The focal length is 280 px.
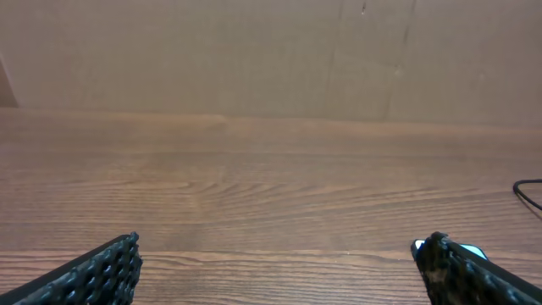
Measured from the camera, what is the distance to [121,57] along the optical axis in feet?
1.81

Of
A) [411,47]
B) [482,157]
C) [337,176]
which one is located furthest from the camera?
[411,47]

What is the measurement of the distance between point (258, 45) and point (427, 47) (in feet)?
1.15

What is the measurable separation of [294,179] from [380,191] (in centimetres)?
12.8

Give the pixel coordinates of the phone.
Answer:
(474, 251)

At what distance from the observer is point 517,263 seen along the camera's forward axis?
0.30m

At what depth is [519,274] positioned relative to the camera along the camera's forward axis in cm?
29.1

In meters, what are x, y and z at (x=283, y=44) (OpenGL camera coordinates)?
(0.023, 0.218, -0.554)

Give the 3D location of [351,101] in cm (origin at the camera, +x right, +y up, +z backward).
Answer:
(18.0, 11.6, -61.8)

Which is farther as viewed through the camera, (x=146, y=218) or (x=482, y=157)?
(x=482, y=157)

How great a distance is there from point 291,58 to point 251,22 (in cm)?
10.7

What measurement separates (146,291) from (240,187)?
0.18 metres

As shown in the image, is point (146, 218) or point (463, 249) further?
point (146, 218)

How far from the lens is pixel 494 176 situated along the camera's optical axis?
45.6 centimetres

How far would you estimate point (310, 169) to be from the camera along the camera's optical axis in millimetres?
445

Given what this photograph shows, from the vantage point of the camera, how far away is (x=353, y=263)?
29.3cm

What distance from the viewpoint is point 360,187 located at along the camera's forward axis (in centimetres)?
40.9

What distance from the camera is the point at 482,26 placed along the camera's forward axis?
1.814ft
